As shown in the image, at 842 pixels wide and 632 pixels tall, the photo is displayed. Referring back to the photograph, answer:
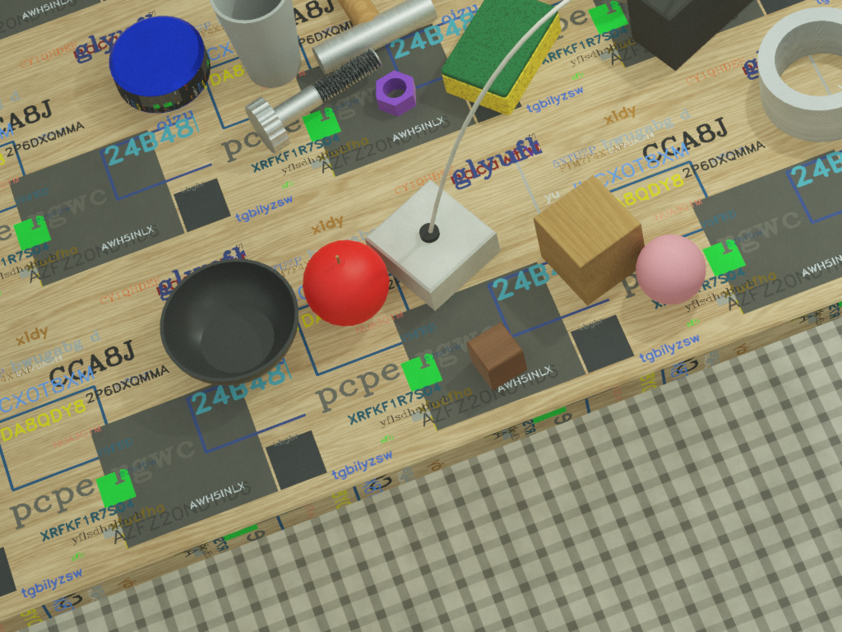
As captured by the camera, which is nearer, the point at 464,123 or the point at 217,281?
the point at 464,123

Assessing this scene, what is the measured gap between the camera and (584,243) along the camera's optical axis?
91.64 inches

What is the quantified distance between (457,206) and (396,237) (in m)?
0.057

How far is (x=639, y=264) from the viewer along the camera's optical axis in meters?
2.334

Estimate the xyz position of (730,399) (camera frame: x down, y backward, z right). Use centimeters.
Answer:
(8.9, -309.0, 33.1)

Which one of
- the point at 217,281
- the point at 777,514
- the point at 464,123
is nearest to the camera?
the point at 464,123

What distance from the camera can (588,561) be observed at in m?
3.020

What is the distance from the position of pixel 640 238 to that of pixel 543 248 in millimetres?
85

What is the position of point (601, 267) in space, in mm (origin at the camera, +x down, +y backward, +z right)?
(-39, -2340, 146)

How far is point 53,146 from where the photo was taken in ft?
8.299

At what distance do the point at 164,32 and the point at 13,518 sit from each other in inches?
18.15

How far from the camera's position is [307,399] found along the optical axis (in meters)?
2.366

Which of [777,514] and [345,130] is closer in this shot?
[345,130]

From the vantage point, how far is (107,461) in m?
2.365

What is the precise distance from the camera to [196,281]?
7.882 feet

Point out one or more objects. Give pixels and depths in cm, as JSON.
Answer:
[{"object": "bowl", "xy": [229, 322], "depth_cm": 240.9}, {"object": "bolt", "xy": [306, 100], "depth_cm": 247.5}]

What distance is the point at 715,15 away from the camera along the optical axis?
246.2cm

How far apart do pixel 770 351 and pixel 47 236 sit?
94.4 cm
